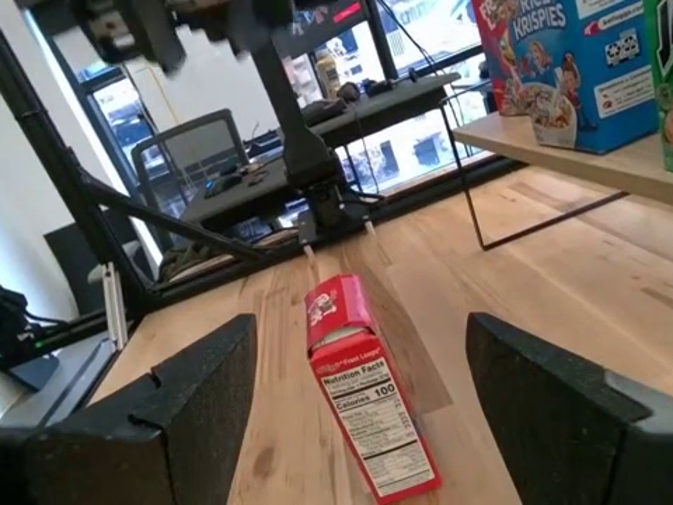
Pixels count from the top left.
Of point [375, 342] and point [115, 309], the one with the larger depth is point [115, 309].
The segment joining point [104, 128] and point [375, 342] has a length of 379.3 centimeters.
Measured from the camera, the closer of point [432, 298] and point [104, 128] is point [432, 298].
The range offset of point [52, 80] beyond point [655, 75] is 299.6 centimeters.
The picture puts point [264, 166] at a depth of 140.6 centimeters.
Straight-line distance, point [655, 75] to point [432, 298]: 31.7 centimeters.
